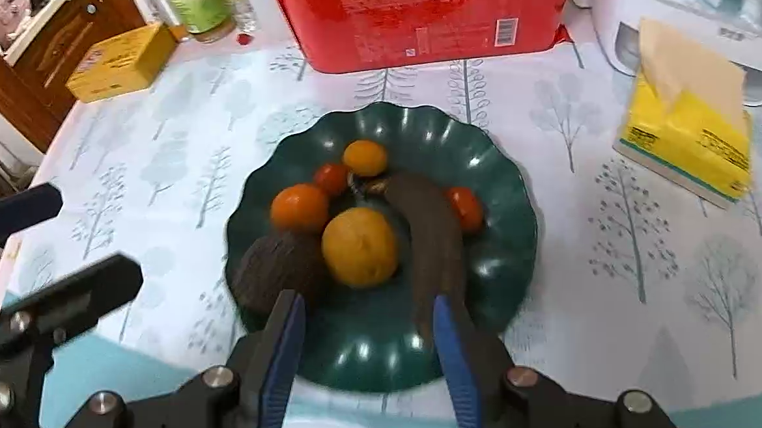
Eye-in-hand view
> If the frame were rotated by two half-turns, where would the orange mandarin at (299, 208) sit relative to the blackened banana, right or left?
Left.
> If the arm must stay on the far side of the blackened banana from the orange mandarin at (299, 208), which side of the blackened banana should it be on, right or left?
Right.
